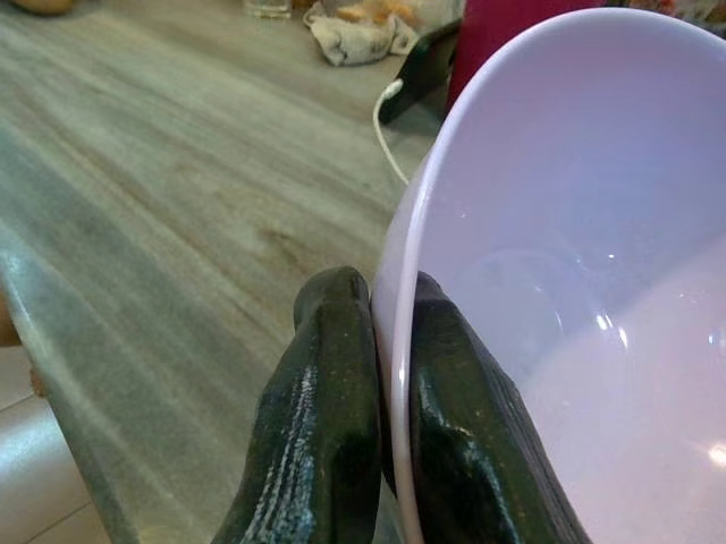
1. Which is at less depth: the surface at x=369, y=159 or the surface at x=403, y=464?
Pretty sure it's the surface at x=403, y=464.
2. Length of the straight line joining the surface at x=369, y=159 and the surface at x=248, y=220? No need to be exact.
Straight line: 4 in.
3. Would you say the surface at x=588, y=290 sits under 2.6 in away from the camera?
Nope.
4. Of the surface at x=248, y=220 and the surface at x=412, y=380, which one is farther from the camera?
The more distant is the surface at x=248, y=220.
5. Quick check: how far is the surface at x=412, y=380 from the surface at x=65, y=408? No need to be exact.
My estimate is 6 in.
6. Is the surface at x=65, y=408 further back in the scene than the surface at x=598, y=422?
Yep.
